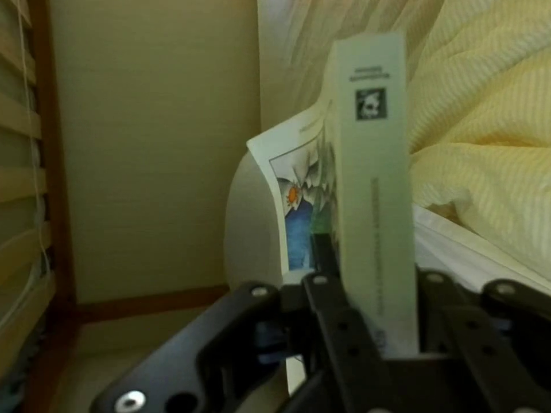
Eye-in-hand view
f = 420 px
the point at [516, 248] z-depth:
0.419m
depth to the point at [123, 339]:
1.277m
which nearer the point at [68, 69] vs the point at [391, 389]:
the point at [391, 389]
